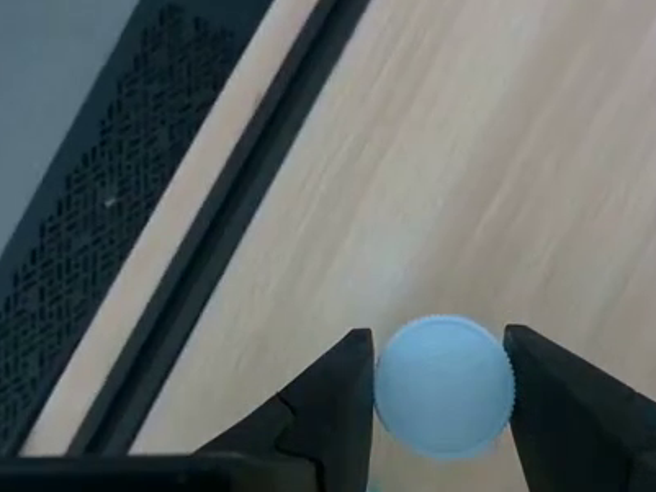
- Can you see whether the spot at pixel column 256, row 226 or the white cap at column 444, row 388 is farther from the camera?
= spot at pixel column 256, row 226
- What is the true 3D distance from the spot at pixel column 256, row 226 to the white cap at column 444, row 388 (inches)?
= 3.7
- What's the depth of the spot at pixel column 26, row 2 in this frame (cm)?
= 122.6
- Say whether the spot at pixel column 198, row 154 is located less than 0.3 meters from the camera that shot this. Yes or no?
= yes
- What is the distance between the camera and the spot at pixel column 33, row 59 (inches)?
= 47.5
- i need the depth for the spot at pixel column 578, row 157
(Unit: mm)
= 156
